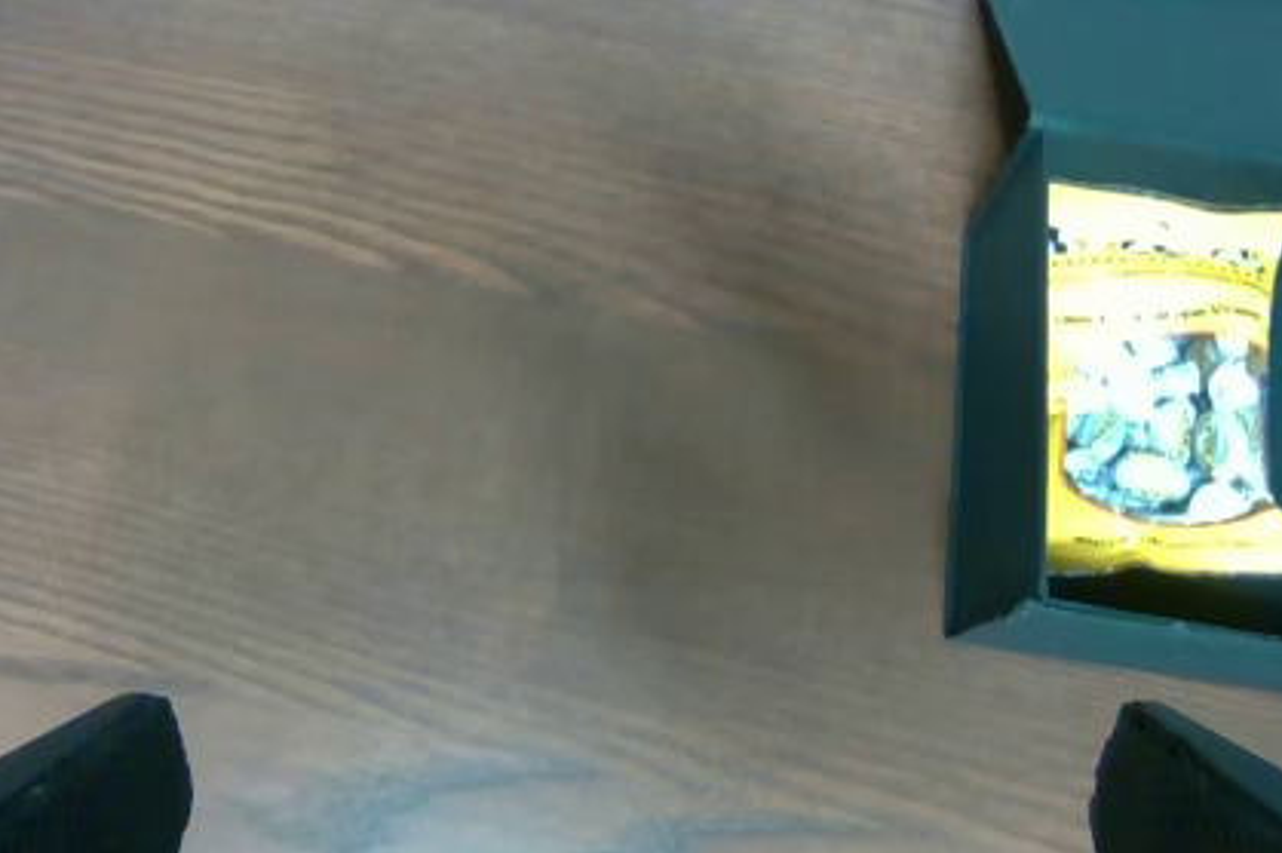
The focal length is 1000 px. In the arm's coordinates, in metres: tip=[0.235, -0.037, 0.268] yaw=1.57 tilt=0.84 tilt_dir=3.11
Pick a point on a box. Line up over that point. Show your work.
Box: pixel (1216, 81)
Going straight down, the gripper lands at: (594, 793)
Error right in the image ≈ 0.252 m
Error up in the image ≈ 0.279 m
Image right, in the arm's axes = (cos(yaw), sin(yaw)) = (cos(1.57), sin(1.57)) = (0.001, 1.000)
Image up, in the arm's axes = (-sin(yaw), cos(yaw)) = (-1.000, 0.001)
Move = error right × image right + error up × image up = 0.252 × (0.001, 1.000) + 0.279 × (-1.000, 0.001) = (-0.279, 0.252) m
New position = tip + move = (0.235, -0.037) + (-0.279, 0.252) = (-0.044, 0.215) m
Distance to move = √((-0.279)² + 0.252²) = 0.376 m
Lined up before the move (within 0.02 m)? 0.376 ≥ 0.02, so no
